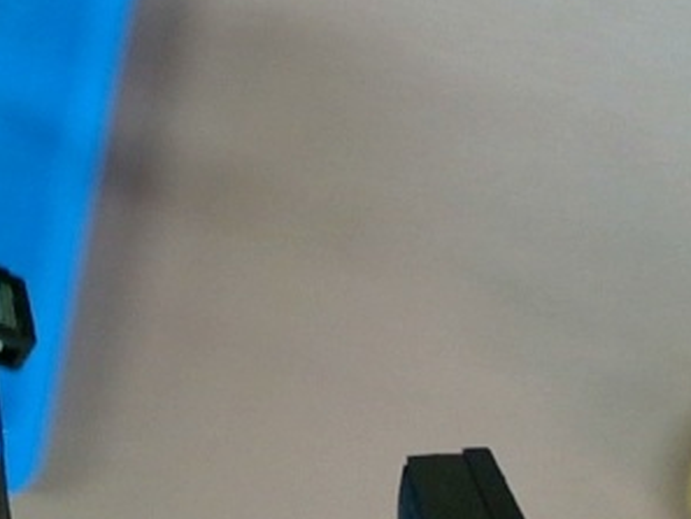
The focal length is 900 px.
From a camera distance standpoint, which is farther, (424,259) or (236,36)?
(424,259)

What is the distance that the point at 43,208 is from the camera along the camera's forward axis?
0.430 metres

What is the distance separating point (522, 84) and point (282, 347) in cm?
16.9

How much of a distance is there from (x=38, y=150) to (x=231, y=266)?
109 millimetres

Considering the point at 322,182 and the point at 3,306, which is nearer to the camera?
the point at 3,306

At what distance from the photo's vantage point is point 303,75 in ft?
1.329

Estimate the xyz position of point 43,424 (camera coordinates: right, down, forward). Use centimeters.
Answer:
(-14.7, 8.0, 43.5)

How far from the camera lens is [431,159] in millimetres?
416

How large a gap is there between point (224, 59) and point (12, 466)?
0.226 metres

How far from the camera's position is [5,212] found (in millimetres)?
432

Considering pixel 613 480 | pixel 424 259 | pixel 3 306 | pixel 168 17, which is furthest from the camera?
pixel 613 480

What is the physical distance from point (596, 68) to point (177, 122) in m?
0.190

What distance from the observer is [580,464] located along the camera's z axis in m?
0.463

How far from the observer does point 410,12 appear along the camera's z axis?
0.394 meters

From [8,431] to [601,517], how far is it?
0.296 metres

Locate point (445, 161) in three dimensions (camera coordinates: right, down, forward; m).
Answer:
(0.045, -0.045, 0.416)

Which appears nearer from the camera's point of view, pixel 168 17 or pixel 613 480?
pixel 168 17

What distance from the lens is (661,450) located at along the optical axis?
1.503 feet

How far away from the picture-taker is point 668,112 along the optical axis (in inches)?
15.92

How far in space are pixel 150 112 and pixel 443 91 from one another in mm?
136

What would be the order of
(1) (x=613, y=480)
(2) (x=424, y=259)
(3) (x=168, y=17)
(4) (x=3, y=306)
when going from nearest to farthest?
(4) (x=3, y=306) < (3) (x=168, y=17) < (2) (x=424, y=259) < (1) (x=613, y=480)

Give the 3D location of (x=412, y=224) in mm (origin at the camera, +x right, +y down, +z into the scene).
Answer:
(31, -17, 426)

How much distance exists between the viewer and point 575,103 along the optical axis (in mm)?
405
